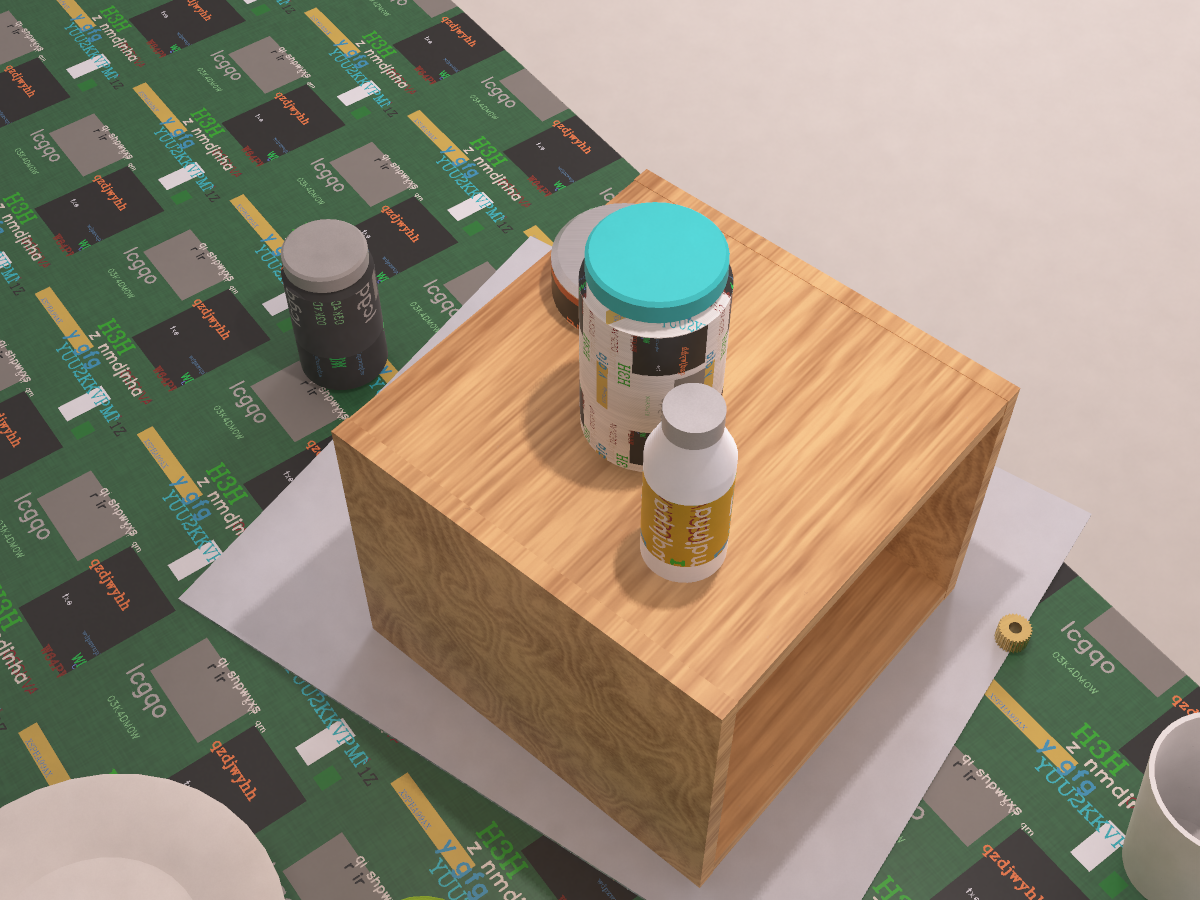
Say the depth of the bottle at column 688, row 486. Answer in a sentence.
Answer: The camera is 77.3 centimeters from the bottle at column 688, row 486.
Depth-wise, which is further back, the gear at column 1013, row 633 or the jar at column 648, row 321? Answer in a sentence.
Answer: The gear is the more distant one.
How much larger is the depth of pixel column 373, row 197 than that of pixel column 861, row 603? Tell me briefly.
Answer: By about 24.5 centimeters.
Which lies at a shorter distance from the camera: pixel column 796, row 305 or pixel column 1017, row 39? Tell me briefly.
Answer: Pixel column 796, row 305, it seems.
Length of the straight line joining pixel column 1017, row 39 and the bottle at column 688, row 486? Tell me briefly.
Answer: 194.1 centimeters or so.
How far do you reckon the gear at column 1013, row 633 is from the jar at column 648, row 321? Answer in a sentence.
Answer: I get 40.3 centimeters.
Range to pixel column 773, row 501? Tell me briefly.
Answer: Somewhere near 87.0 centimeters.
